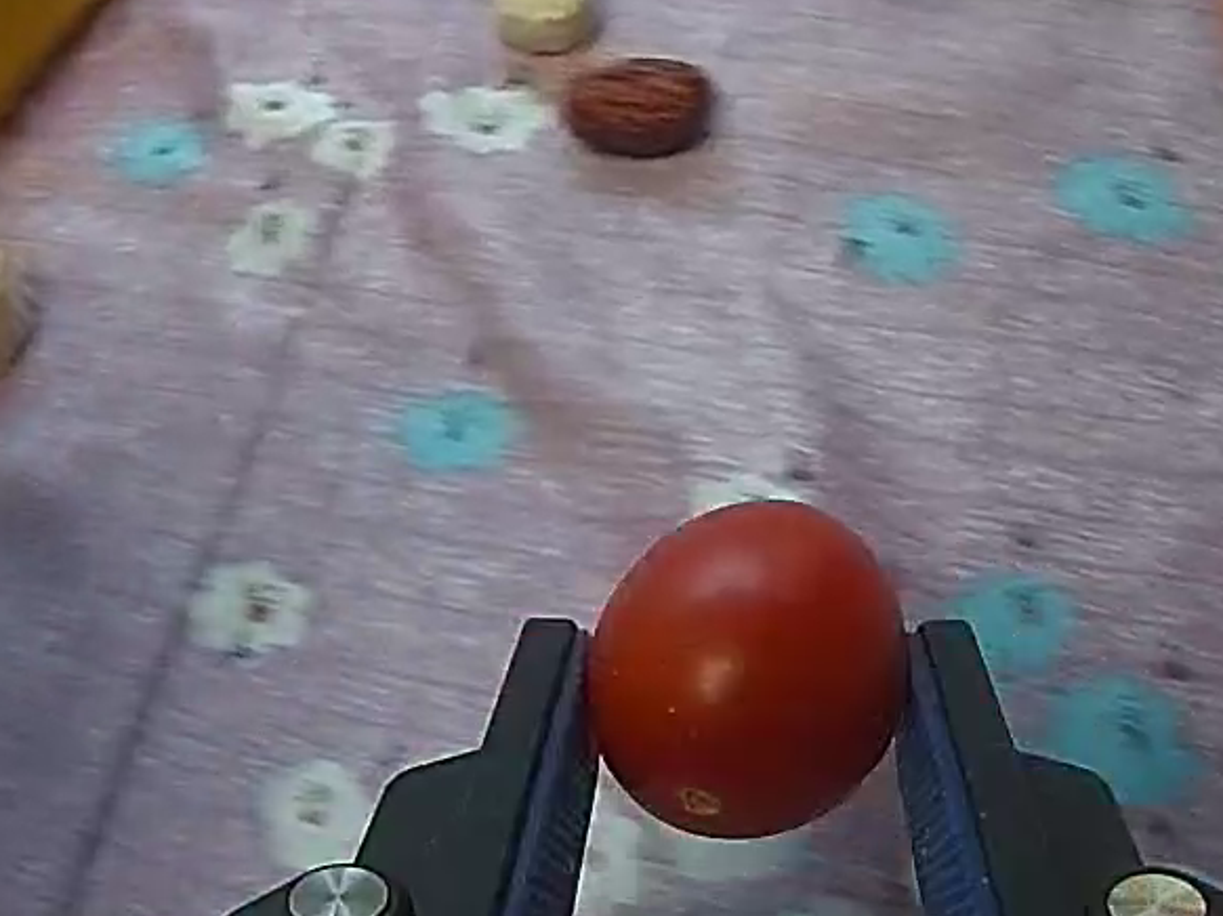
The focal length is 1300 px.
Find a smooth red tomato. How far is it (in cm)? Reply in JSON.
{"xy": [749, 652], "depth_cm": 10.5}
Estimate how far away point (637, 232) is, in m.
0.242
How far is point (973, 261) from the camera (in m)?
0.234
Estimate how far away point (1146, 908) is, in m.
0.075
